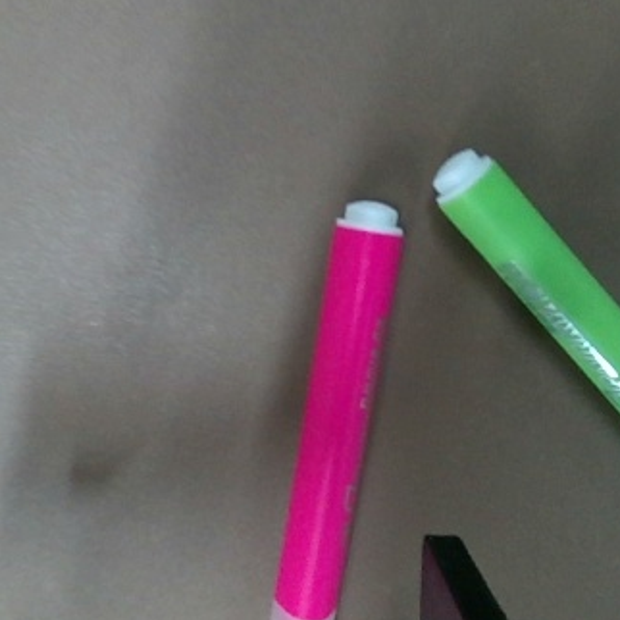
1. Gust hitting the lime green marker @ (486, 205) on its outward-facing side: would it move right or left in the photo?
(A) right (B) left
B
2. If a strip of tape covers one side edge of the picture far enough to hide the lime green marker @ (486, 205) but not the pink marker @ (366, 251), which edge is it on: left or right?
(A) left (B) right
B
